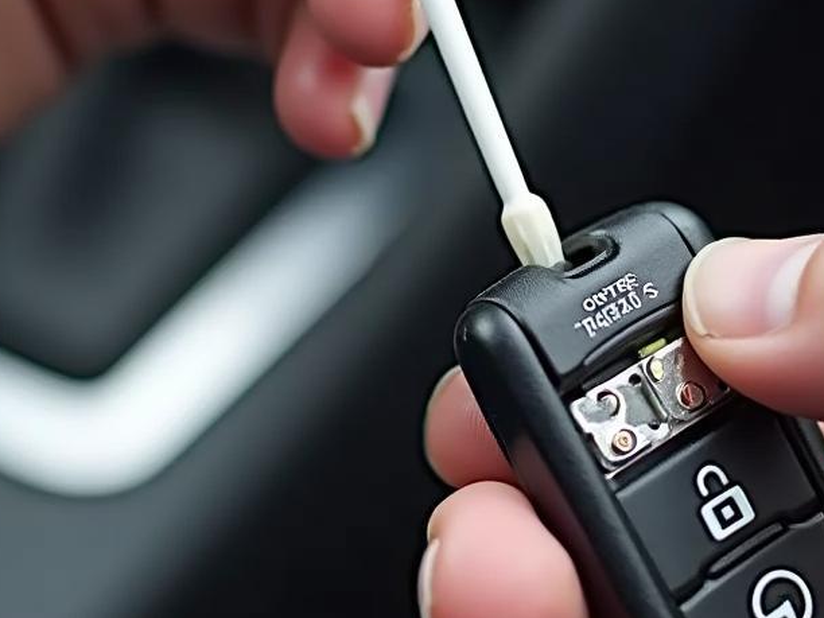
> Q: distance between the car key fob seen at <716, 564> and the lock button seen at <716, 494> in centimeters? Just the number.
0.8
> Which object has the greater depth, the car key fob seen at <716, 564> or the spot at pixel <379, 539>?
spot at pixel <379, 539>
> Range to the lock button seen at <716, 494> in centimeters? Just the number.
31.3
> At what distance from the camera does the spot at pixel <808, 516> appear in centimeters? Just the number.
31.7
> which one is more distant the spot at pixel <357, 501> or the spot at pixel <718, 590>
spot at pixel <357, 501>
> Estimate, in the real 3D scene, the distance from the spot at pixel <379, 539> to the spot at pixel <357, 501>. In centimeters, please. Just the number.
1.2
